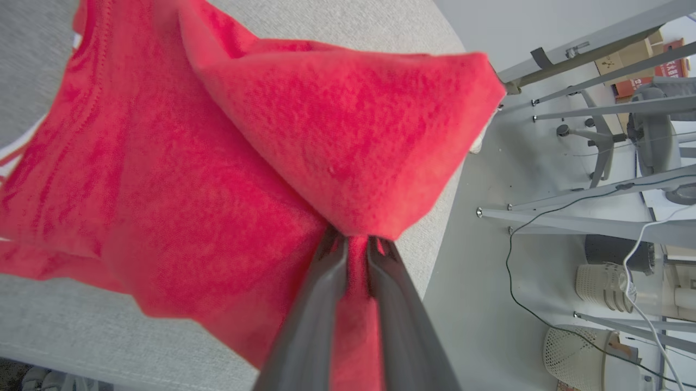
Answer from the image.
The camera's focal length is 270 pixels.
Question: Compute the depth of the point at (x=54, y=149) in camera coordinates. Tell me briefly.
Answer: The point at (x=54, y=149) is at a depth of 5.0 inches.

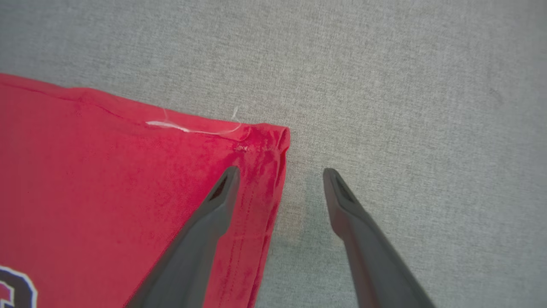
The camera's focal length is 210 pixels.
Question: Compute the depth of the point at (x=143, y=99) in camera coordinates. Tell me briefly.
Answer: The point at (x=143, y=99) is at a depth of 5.3 inches.

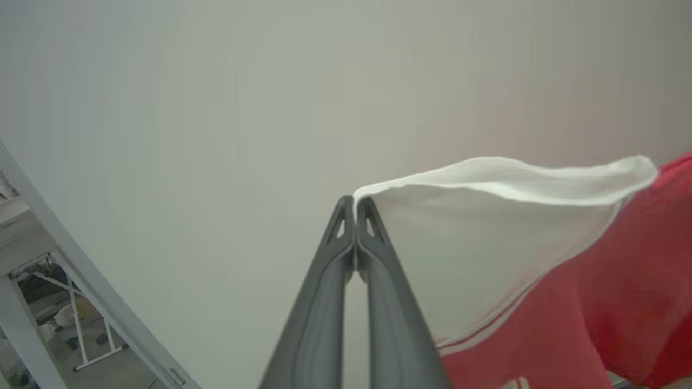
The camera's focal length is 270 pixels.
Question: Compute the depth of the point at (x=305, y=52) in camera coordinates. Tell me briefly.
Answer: The point at (x=305, y=52) is at a depth of 11.2 inches.

